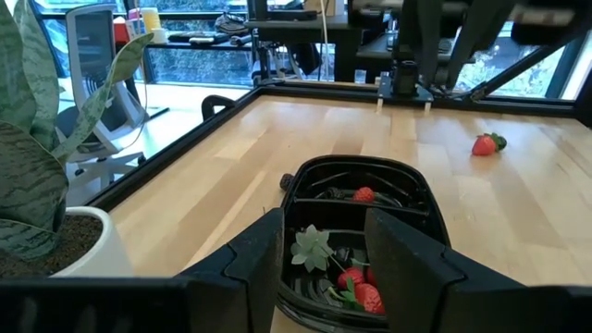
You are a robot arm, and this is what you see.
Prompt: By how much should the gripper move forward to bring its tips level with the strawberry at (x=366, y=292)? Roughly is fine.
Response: I'd say 3 in.

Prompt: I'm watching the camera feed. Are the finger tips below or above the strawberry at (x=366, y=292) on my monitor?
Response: In the shot, the finger tips are above the strawberry at (x=366, y=292).

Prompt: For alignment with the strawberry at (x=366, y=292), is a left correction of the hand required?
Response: No

